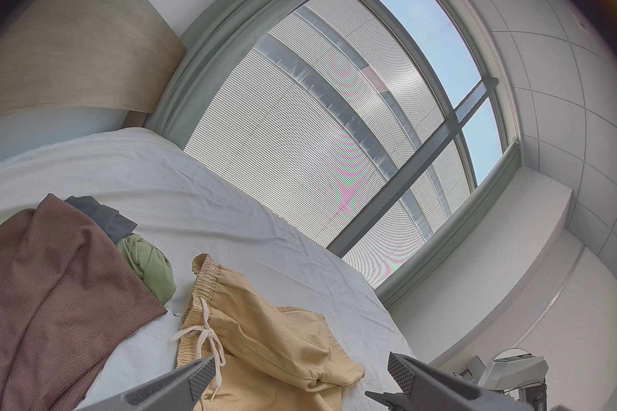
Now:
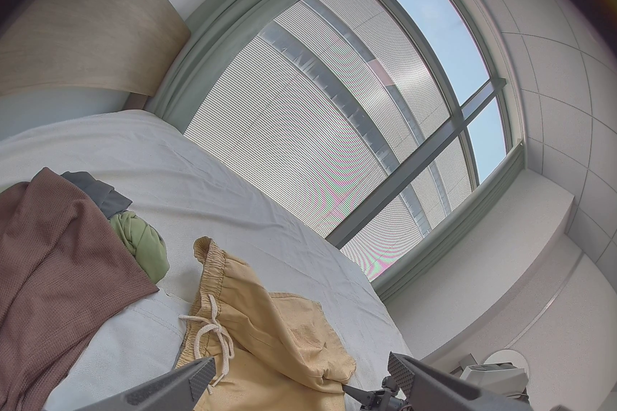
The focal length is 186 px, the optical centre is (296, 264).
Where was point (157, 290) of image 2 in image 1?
[165, 311]
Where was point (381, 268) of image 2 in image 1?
[386, 273]
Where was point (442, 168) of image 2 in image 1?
[440, 171]
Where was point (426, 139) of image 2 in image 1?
[423, 143]
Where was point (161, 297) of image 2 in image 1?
[169, 318]
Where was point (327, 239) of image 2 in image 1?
[329, 248]
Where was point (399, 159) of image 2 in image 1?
[397, 164]
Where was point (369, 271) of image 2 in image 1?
[374, 277]
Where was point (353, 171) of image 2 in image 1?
[352, 179]
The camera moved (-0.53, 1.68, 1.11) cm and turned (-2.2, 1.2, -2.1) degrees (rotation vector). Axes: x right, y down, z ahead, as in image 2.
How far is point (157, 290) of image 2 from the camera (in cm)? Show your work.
In image 1: (165, 311)
Lens distortion: too large to triangulate
Estimated depth ≈ 21.2 cm
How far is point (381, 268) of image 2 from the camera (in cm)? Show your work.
In image 1: (386, 273)
Lens distortion: small
Without the rotation = (386, 273) rotated by (2.2, -1.2, 2.1) degrees = (381, 269)
Parallax in y = 269 - 268 = 1 px, too small to triangulate
Estimated depth ≈ 183.0 cm
